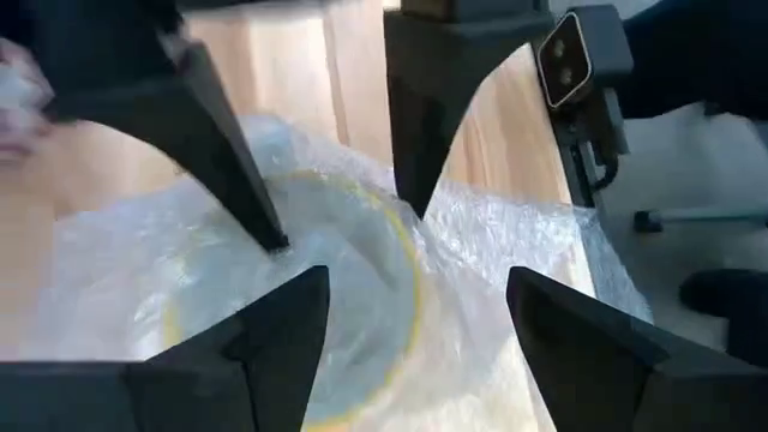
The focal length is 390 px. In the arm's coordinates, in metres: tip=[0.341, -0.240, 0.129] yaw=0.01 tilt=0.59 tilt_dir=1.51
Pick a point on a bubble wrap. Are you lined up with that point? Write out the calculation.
Bubble wrap: at (132, 253)
Where the gripper would land: (394, 301)
Gap right in the picture: about -0.162 m
Gap up in the picture: about 0.029 m
Picture right, in the arm's axes = (cos(yaw), sin(yaw)) = (cos(0.01), sin(0.01)) = (1.000, 0.010)
Picture up, in the arm's axes = (-sin(yaw), cos(yaw)) = (-0.010, 1.000)
Move = gap right * picture right + gap up * picture up = -0.162 * (1.000, 0.010) + 0.029 * (-0.010, 1.000) = (-0.162, 0.027) m
Goal = tip + move = (0.341, -0.240) + (-0.162, 0.027) = (0.179, -0.213) m
Distance to move = sqrt((-0.162)^2 + 0.027^2) = 0.164 m
Lined up (within 0.02 m)? 0.164 >= 0.02, so no
